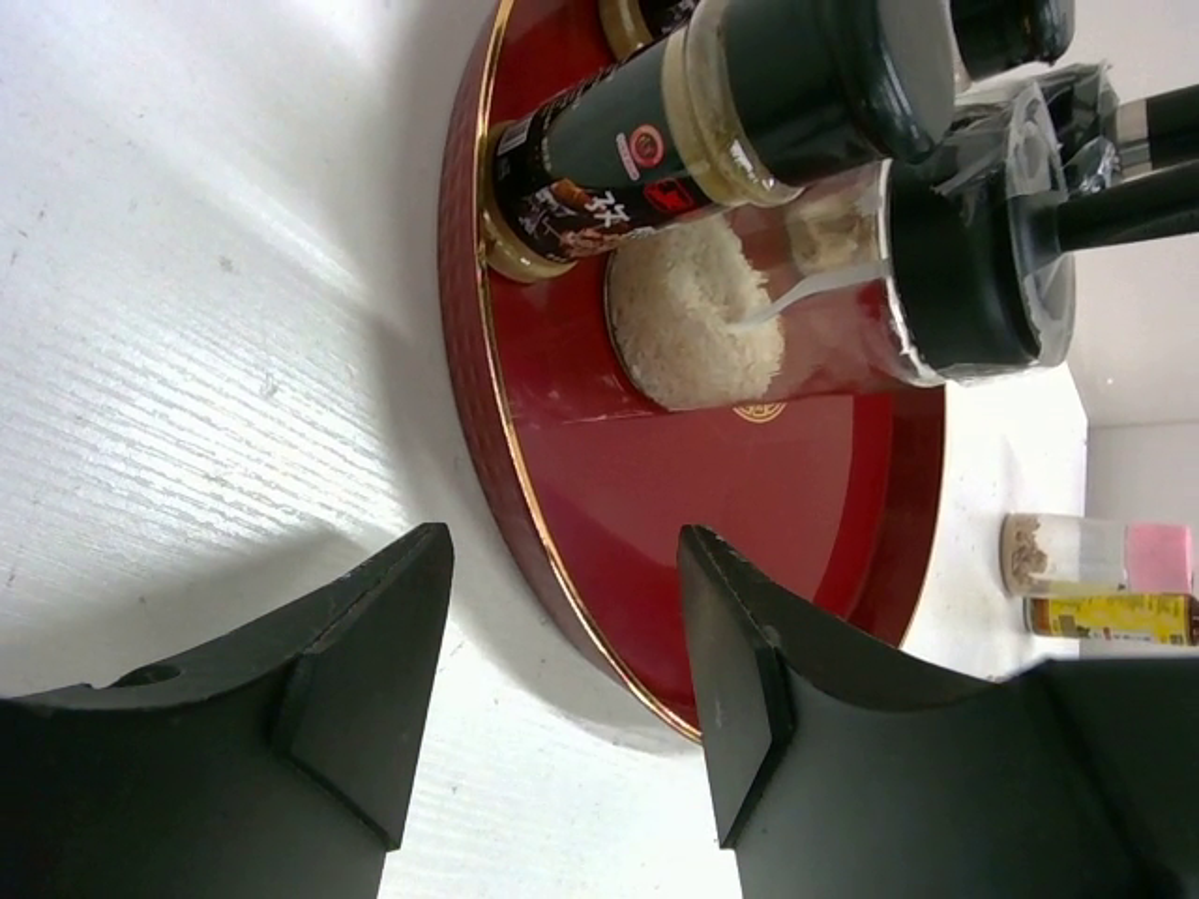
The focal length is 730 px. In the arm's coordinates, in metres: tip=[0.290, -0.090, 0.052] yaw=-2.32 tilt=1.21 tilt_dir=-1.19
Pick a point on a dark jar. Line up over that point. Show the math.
Dark jar: at (769, 98)
Where the gripper would land: (444, 543)
Offset right in the image ~ -0.004 m
Offset up in the image ~ 0.073 m
Image right, in the arm's axes = (cos(yaw), sin(yaw)) = (cos(-2.32), sin(-2.32)) = (-0.681, -0.732)
Image up, in the arm's axes = (-sin(yaw), cos(yaw)) = (0.732, -0.681)
Move = offset right * image right + offset up * image up = -0.004 * (-0.681, -0.732) + 0.073 * (0.732, -0.681) = (0.056, -0.047) m
New position = tip + move = (0.290, -0.090) + (0.056, -0.047) = (0.346, -0.137) m
Distance to move = sqrt(0.056**2 + (-0.047)**2) = 0.073 m
Lined up already (within 0.02 m)? 0.073 >= 0.02, so no
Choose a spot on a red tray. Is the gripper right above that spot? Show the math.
Red tray: at (821, 487)
Where the gripper would land: (444, 543)
Offset right in the image ~ 0.195 m
Offset up in the image ~ 0.025 m
Image right, in the arm's axes = (cos(yaw), sin(yaw)) = (cos(-2.32), sin(-2.32)) = (-0.681, -0.732)
Image up, in the arm's axes = (-sin(yaw), cos(yaw)) = (0.732, -0.681)
Move = offset right * image right + offset up * image up = 0.195 * (-0.681, -0.732) + 0.025 * (0.732, -0.681) = (-0.114, -0.160) m
New position = tip + move = (0.290, -0.090) + (-0.114, -0.160) = (0.176, -0.250) m
Distance to move = sqrt((-0.114)**2 + (-0.160)**2) = 0.196 m
Lined up (within 0.02 m)? 0.196 >= 0.02, so no
